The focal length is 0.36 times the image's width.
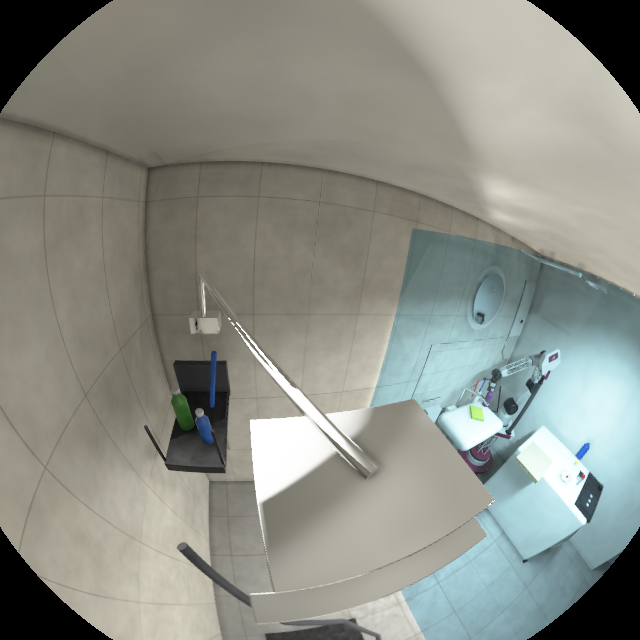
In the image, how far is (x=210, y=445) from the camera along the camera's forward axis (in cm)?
77.1

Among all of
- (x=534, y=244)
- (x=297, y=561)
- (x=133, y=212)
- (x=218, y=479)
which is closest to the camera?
(x=297, y=561)

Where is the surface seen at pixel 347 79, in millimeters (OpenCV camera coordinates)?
(50, -441, 253)

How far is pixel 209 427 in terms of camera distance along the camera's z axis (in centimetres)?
75.5

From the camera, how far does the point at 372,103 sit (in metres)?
0.329

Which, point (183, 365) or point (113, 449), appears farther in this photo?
point (183, 365)

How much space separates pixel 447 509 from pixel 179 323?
1.309 metres

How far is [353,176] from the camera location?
101.5 cm

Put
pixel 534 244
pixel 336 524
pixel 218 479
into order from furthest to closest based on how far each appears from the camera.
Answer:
1. pixel 218 479
2. pixel 534 244
3. pixel 336 524

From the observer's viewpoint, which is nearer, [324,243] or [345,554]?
[345,554]

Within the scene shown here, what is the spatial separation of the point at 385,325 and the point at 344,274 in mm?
457

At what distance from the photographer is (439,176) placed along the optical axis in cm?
72.9

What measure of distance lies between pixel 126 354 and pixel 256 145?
3.287 ft

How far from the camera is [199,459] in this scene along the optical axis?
0.696m

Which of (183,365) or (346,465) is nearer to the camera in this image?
(346,465)

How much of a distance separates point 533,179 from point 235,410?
191.8cm

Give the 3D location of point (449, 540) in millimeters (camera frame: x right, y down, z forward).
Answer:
(163, 278, 159)

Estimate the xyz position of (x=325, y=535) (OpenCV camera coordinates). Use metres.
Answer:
(0.005, 0.183, 0.134)

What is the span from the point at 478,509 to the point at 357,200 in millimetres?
1244

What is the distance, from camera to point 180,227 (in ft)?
2.968

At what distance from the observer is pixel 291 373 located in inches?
55.32

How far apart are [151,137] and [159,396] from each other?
1.261m

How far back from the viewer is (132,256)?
30.27 inches
